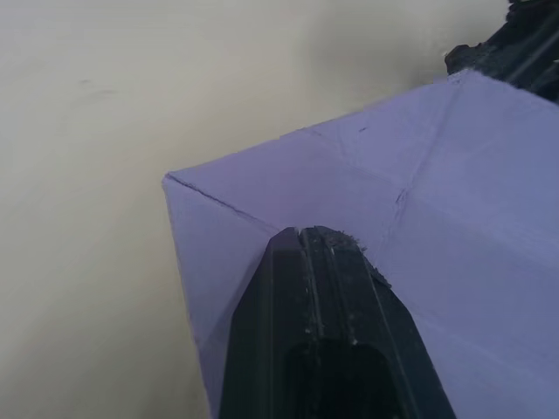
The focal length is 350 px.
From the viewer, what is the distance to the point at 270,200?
0.10 metres

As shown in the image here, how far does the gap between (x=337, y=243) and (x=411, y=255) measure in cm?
3.4

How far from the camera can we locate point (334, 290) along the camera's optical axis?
0.06 m

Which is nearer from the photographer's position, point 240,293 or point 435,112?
point 240,293

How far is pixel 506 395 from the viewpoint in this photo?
80 millimetres

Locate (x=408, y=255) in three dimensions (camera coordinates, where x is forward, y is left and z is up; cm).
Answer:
(9.8, -3.7, -1.3)

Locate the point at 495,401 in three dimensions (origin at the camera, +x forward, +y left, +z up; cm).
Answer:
(7.9, -5.0, -4.5)

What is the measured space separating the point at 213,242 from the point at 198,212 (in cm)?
1.0

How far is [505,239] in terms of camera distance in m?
0.10

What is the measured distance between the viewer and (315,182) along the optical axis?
4.11 inches

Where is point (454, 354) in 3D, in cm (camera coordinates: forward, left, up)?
(8.2, -4.2, -3.5)

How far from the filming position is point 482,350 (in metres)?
0.09

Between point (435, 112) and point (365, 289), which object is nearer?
point (365, 289)

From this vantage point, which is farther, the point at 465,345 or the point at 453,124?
the point at 453,124

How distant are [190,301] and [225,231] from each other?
0.02m

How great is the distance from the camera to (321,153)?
108mm

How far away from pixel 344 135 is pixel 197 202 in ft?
0.18

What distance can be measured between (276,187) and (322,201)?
0.57 inches

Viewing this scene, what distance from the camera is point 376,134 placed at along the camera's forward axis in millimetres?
118

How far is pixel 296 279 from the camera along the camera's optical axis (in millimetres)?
65
